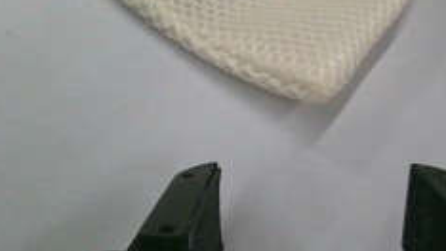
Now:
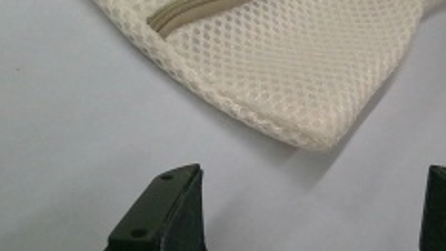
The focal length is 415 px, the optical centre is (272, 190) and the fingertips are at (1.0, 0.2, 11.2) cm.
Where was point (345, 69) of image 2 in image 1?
[345, 16]
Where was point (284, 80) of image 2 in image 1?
[281, 31]
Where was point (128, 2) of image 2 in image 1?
out of view
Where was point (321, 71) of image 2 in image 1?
[319, 19]
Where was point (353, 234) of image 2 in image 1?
[359, 189]
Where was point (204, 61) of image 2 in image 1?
[197, 16]
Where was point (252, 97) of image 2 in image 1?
[247, 50]
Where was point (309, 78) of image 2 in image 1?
[307, 28]
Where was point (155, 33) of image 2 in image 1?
out of view
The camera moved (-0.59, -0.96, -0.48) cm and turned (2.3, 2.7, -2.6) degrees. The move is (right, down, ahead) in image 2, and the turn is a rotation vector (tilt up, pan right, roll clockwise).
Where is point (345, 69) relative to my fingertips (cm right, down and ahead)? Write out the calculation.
Match in image 1: (345, 16)
Lens distortion: small
Corrected for the turn = (345, 16) rotated by (-2.3, -2.7, 2.6) degrees = (331, 39)
Disparity in y = 39 - 69 = -30 px
Pixels from centre = 39 - 190 = -151 px
Depth = (focal length * move down - pixels from centre * move ahead) / disparity = (415 * (-0.96) - (-151) * (-0.48)) / (-30) = (-398.4 - 72.48) / (-30) = -470.88 / (-30) = 15.7 cm
Right of the camera = (x - centre x) * depth / focal length = (345 - 272) * 15.7 / 415 = 2.8 cm
Down from the camera = (y - centre y) * depth / focal length = (69 - 190) * 15.7 / 415 = -4.6 cm
From the fingertips = (right, down, depth) - fingertips = (2.8, -4.6, 15.7) - (1.0, 0.2, 11.2) = (1.8, -4.8, 4.5) cm
Is that point where the fingertips would close? no
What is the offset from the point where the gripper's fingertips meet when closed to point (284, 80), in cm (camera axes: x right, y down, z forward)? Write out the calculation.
Match in image 1: (281, 31)
Lens distortion: small
Corrected for the turn = (281, 31) rotated by (-2.3, -2.7, 2.6) degrees = (268, 50)
Disparity in y = 50 - 80 = -30 px
Pixels from centre = 50 - 190 = -140 px
Depth = (focal length * move down - pixels from centre * move ahead) / disparity = (415 * (-0.96) - (-140) * (-0.48)) / (-30) = (-398.4 - 67.2) / (-30) = -465.6 / (-30) = 15.5 cm
Right of the camera = (x - centre x) * depth / focal length = (284 - 272) * 15.5 / 415 = 0.4 cm
Down from the camera = (y - centre y) * depth / focal length = (80 - 190) * 15.5 / 415 = -4.1 cm
From the fingertips = (right, down, depth) - fingertips = (0.4, -4.1, 15.5) - (1.0, 0.2, 11.2) = (-0.6, -4.3, 4.3) cm
Is that point where the fingertips would close? no
